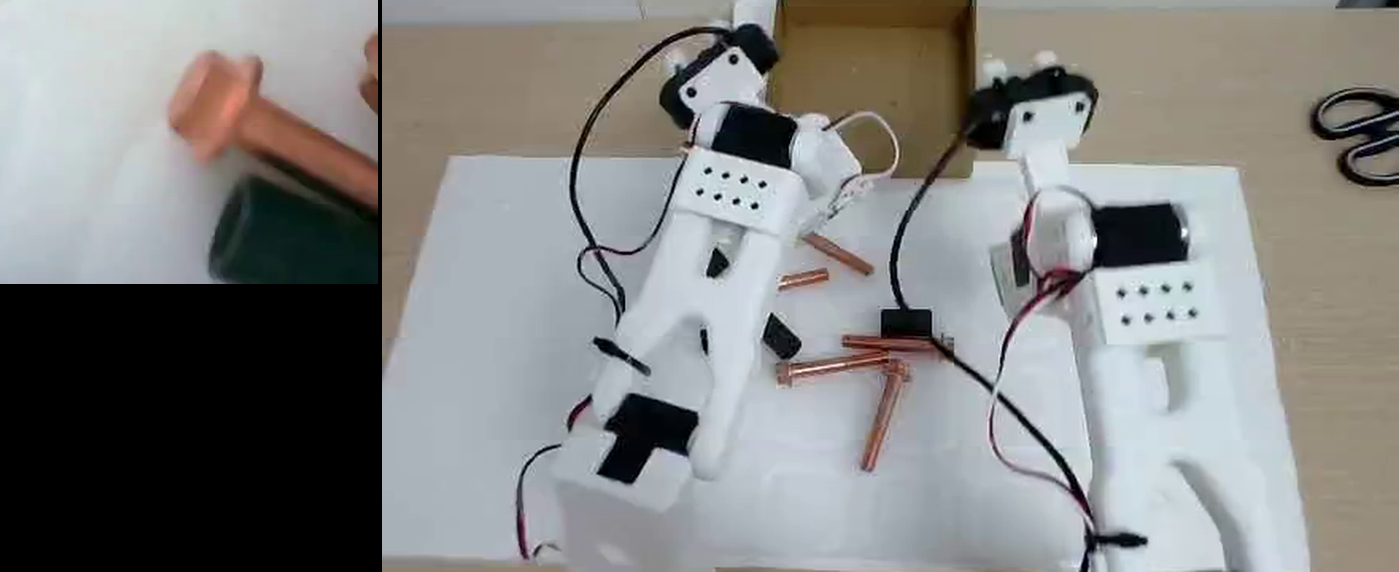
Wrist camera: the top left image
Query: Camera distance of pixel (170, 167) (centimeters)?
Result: 22.8 cm
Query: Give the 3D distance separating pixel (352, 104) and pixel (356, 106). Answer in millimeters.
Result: 2 mm
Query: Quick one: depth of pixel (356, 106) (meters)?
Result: 0.227 m
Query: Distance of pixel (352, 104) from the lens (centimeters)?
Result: 22.6 cm
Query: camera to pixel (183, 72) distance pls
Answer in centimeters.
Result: 21.9 cm
